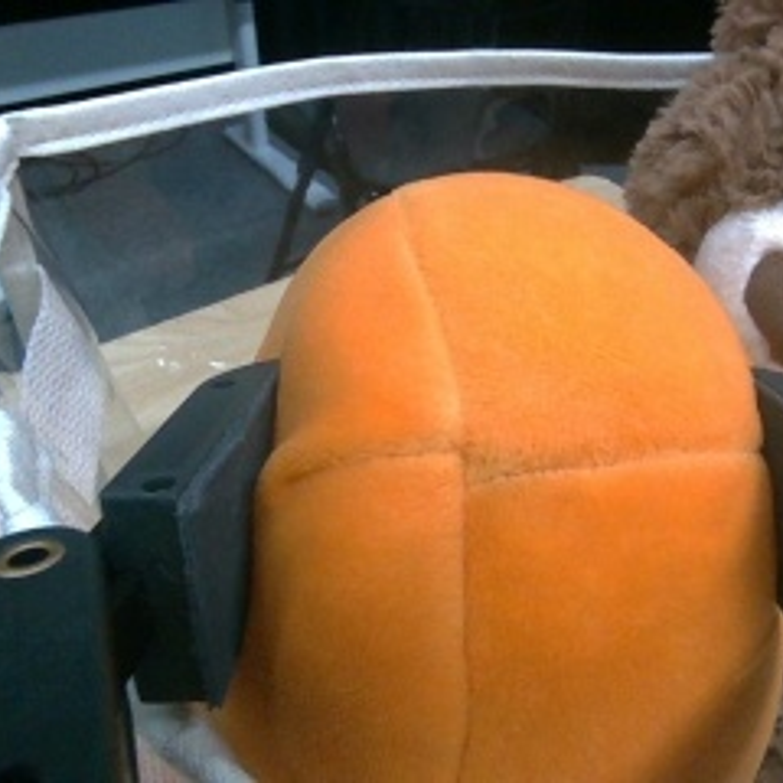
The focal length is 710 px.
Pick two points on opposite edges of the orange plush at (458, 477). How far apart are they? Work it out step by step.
Real size ~ 6.2 cm
Edge pixels: (262, 477), (765, 477)
Size in pixels = 765 - 262 = 503 px
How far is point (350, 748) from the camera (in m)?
0.079
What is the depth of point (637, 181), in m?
0.198
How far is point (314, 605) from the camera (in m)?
0.078
